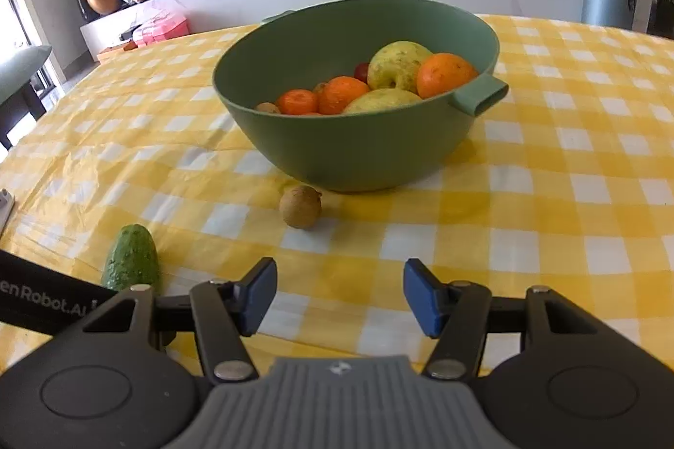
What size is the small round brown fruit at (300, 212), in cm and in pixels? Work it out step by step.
Real size ≈ 2.7 cm
Edges: (300, 183), (300, 229)
Size in pixels = 229 - 183 = 46 px
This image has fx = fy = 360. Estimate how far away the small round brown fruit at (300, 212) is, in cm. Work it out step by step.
Distance from the camera = focal length * real size / size in pixels = 360 * 2.7 / 46 = 21.1 cm
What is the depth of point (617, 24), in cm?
103.7
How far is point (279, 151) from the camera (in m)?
0.200
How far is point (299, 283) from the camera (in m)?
0.192
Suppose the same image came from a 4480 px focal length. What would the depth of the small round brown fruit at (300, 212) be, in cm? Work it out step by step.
Distance from the camera = focal length * real size / size in pixels = 4480 * 2.7 / 46 = 263.0 cm
